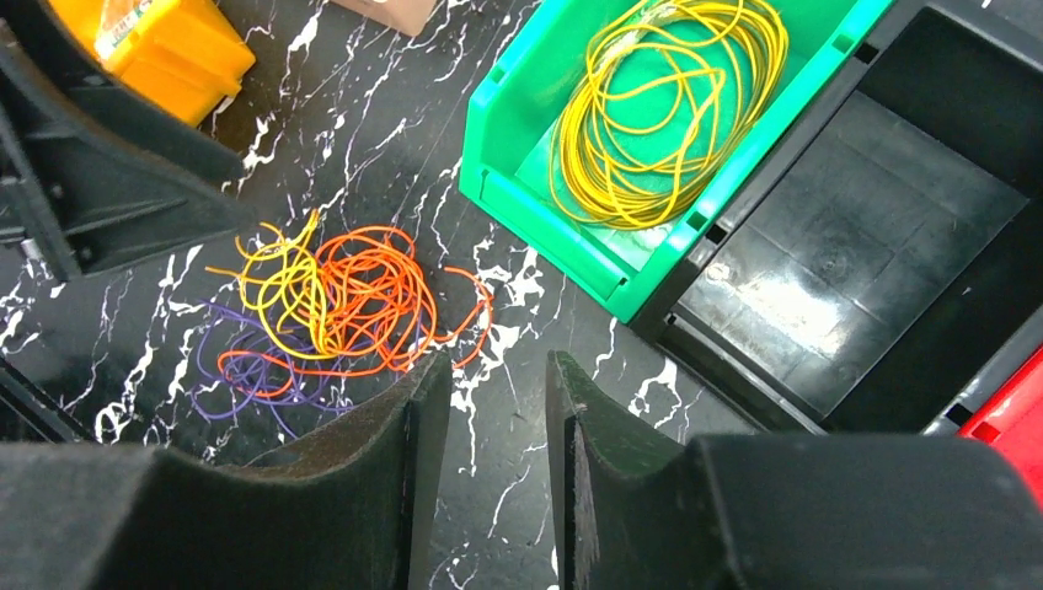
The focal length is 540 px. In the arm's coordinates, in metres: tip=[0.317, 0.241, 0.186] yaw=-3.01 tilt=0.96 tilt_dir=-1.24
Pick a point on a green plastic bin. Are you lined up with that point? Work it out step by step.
Green plastic bin: at (618, 263)
Where the gripper would land if it went straight down: (586, 346)
Error right in the picture ≈ 0.023 m
Error up in the picture ≈ 0.042 m
Picture right, in the arm's axes = (cos(yaw), sin(yaw)) = (cos(-3.01), sin(-3.01)) = (-0.991, -0.131)
Picture up, in the arm's axes = (-sin(yaw), cos(yaw)) = (0.131, -0.991)
Move = error right × picture right + error up × picture up = 0.023 × (-0.991, -0.131) + 0.042 × (0.131, -0.991) = (-0.017, -0.045) m
Goal = tip + move = (0.317, 0.241) + (-0.017, -0.045) = (0.300, 0.196) m
Distance to move = √((-0.017)² + (-0.045)²) = 0.048 m
Lined up (within 0.02 m)? 0.048 ≥ 0.02, so no
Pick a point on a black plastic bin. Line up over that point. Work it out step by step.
Black plastic bin: at (856, 288)
Where the gripper would land if it went straight down: (586, 346)
Error right in the picture ≈ 0.142 m
Error up in the picture ≈ 0.030 m
Picture right, in the arm's axes = (cos(yaw), sin(yaw)) = (cos(-3.01), sin(-3.01)) = (-0.991, -0.131)
Picture up, in the arm's axes = (-sin(yaw), cos(yaw)) = (0.131, -0.991)
Move = error right × picture right + error up × picture up = 0.142 × (-0.991, -0.131) + 0.030 × (0.131, -0.991) = (-0.137, -0.048) m
Goal = tip + move = (0.317, 0.241) + (-0.137, -0.048) = (0.180, 0.193) m
Distance to move = √((-0.137)² + (-0.048)²) = 0.145 m
Lined up before the move (within 0.02 m)? 0.145 ≥ 0.02, so no
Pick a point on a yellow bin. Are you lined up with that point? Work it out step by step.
Yellow bin: at (182, 58)
Where the gripper would land if it went straight down: (586, 346)
Error right in the picture ≈ -0.235 m
Error up in the picture ≈ 0.177 m
Picture right, in the arm's axes = (cos(yaw), sin(yaw)) = (cos(-3.01), sin(-3.01)) = (-0.991, -0.131)
Picture up, in the arm's axes = (-sin(yaw), cos(yaw)) = (0.131, -0.991)
Move = error right × picture right + error up × picture up = -0.235 × (-0.991, -0.131) + 0.177 × (0.131, -0.991) = (0.256, -0.145) m
Goal = tip + move = (0.317, 0.241) + (0.256, -0.145) = (0.573, 0.096) m
Distance to move = √(0.256² + (-0.145)²) = 0.294 m
Lined up (within 0.02 m)? 0.294 ≥ 0.02, so no
